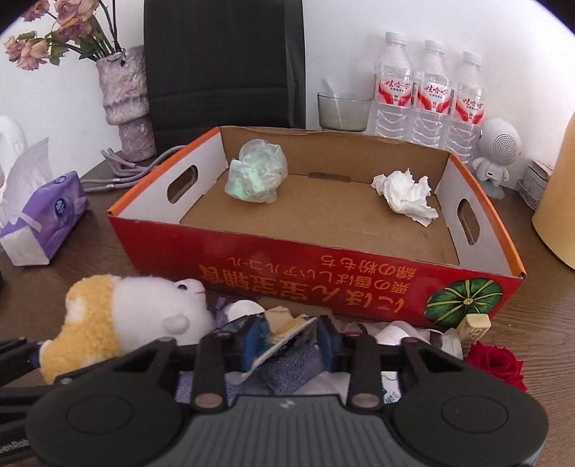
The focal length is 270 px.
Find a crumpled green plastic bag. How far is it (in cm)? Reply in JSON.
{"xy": [257, 172], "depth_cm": 27.9}
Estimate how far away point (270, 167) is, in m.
0.286
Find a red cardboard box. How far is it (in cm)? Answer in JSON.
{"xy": [316, 262], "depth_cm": 16.2}
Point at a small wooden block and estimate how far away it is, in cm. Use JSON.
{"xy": [474, 325], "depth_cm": 15.1}
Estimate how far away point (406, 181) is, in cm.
28.6
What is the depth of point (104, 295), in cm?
14.5
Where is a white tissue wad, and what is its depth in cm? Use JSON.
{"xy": [404, 196], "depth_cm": 27.9}
